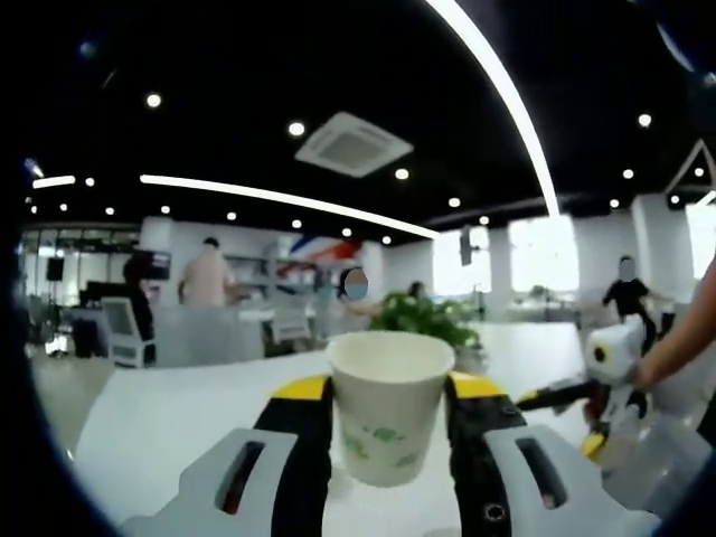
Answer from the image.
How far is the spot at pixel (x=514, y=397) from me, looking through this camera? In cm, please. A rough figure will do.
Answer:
roughly 53 cm
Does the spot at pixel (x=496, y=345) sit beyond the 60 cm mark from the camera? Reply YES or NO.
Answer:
YES
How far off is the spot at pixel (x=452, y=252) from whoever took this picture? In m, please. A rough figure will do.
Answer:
roughly 6.14 m
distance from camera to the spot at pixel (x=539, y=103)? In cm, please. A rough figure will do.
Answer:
roughly 163 cm
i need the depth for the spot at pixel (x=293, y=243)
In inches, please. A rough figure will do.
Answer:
roughly 215 in
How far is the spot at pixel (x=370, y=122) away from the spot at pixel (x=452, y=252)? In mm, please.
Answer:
roughly 4843 mm
